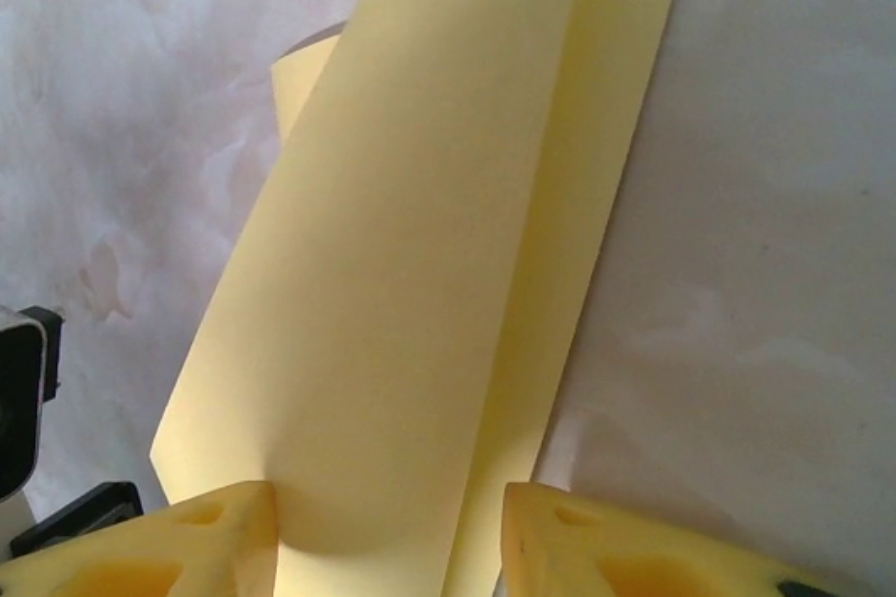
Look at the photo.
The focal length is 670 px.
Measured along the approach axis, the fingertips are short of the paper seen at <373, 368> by 9 millimetres.
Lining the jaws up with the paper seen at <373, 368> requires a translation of 2 millimetres to the left and 19 millimetres up.
